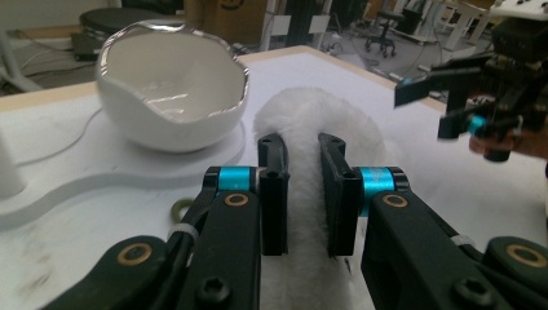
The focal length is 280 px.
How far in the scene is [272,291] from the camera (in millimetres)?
91

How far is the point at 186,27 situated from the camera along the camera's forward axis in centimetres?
28.0

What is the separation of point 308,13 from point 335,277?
1.484 m

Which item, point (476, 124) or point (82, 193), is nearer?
point (82, 193)

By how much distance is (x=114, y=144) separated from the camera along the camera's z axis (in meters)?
0.277

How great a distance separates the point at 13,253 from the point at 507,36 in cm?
41.9

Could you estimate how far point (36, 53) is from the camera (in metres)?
1.787

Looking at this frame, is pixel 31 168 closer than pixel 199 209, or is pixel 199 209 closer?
pixel 199 209

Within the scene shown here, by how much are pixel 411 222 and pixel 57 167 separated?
281 mm

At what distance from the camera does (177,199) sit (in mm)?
253

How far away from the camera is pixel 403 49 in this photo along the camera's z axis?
145.60 inches

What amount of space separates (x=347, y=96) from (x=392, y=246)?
1.631ft

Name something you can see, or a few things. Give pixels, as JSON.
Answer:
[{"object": "pom-pom", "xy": [336, 122]}]

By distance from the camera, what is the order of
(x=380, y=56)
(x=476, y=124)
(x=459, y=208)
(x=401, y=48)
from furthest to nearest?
(x=401, y=48)
(x=380, y=56)
(x=459, y=208)
(x=476, y=124)

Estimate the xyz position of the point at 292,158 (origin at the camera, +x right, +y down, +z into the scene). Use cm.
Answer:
(0.7, 0.1, 10.4)

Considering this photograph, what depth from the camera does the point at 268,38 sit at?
2.310m

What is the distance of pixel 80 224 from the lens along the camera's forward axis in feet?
0.709

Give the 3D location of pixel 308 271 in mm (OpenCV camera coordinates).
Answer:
(11, 38, 91)
